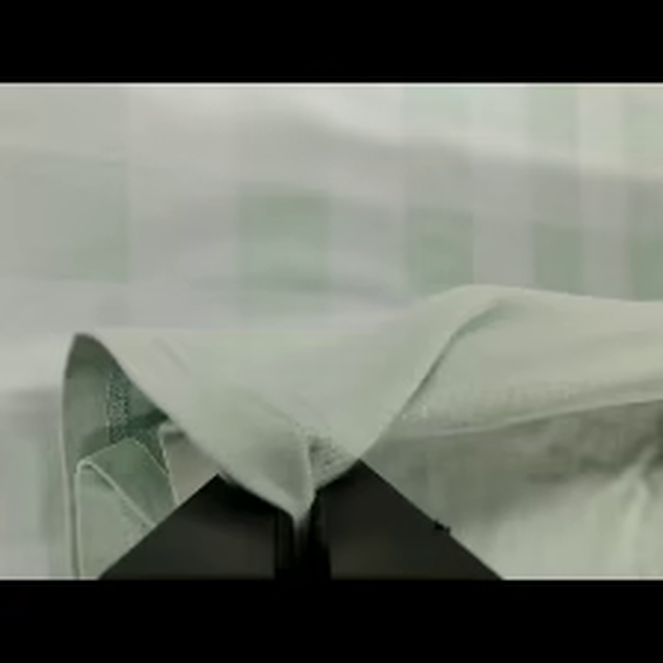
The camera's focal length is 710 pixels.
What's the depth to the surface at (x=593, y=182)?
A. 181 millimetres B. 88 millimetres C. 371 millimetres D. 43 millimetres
C.
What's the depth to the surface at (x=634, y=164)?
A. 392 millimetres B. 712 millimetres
A.
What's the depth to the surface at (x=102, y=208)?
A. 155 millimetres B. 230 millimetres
B.
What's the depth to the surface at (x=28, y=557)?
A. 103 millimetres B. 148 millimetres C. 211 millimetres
C.
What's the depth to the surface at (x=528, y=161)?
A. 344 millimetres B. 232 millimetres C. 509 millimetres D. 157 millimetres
A.
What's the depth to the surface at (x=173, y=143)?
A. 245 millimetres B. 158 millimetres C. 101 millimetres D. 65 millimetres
A.
